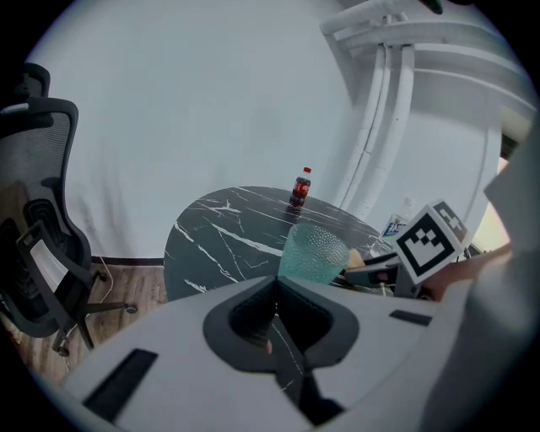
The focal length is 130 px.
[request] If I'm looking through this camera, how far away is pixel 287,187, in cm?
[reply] approx. 91.7 cm
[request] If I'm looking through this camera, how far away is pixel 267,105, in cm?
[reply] approx. 59.6 cm
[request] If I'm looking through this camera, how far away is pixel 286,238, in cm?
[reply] approx. 30.5 cm
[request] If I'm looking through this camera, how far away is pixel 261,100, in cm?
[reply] approx. 57.0 cm
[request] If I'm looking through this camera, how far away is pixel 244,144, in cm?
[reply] approx. 66.2 cm
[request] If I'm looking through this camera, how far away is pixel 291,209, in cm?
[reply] approx. 47.9 cm
